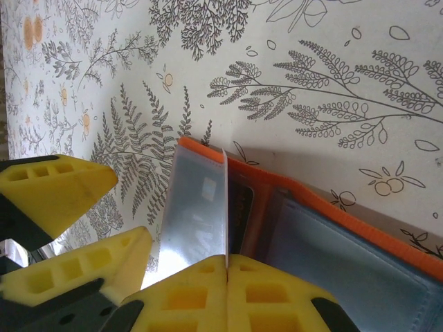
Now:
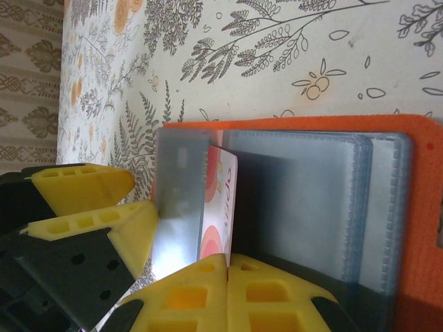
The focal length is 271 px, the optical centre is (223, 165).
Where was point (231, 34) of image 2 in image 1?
[287, 76]
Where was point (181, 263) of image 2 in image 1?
hidden
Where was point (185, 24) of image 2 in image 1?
[218, 30]
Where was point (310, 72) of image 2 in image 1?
[383, 168]
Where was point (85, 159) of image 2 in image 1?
[56, 124]
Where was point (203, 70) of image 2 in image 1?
[242, 100]
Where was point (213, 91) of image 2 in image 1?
[254, 130]
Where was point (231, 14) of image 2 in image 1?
[290, 53]
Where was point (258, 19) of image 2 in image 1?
[327, 78]
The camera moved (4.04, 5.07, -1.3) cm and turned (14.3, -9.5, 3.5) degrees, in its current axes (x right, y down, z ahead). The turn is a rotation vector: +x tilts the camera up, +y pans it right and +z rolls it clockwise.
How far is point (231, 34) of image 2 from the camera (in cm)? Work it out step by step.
Match in image 1: (287, 76)
Lens distortion: small
Corrected for the turn = (287, 76) rotated by (-14.3, 9.5, -3.5) degrees = (329, 139)
Parallax in y = 139 - 34 = 105 px
Pixels from centre = 139 - 165 = -26 px
Depth = (focal length * move down - pixels from centre * move ahead) / parallax = (271 * 5.07 - (-26) * (-1.3)) / 105 = (1373.97 - 33.8) / 105 = 1340.17 / 105 = 12.8 cm
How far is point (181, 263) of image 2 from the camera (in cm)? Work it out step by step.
Match in image 1: hidden, so can't triangulate
Depth: about 14.2 cm
